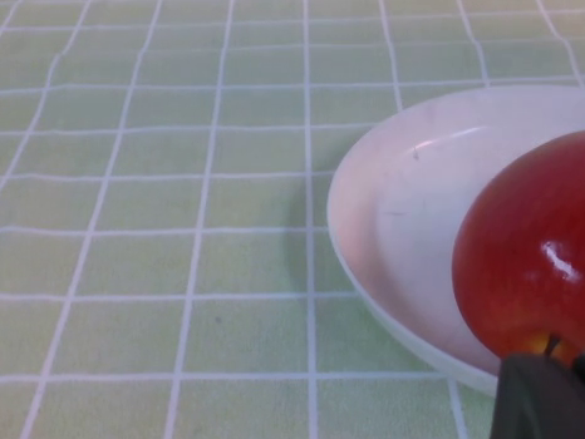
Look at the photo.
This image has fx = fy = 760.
<question>Which of these is closer to the viewer: the spot at <198, 338> or the spot at <1, 142>?</question>
<answer>The spot at <198, 338></answer>
<question>Hey, which is nearer the camera, the spot at <127, 117> or the spot at <289, 195>?</question>
<answer>The spot at <289, 195></answer>
<question>Along the viewing direction, how far away is the spot at <244, 95>? Round it.</question>
<answer>~0.42 meters</answer>
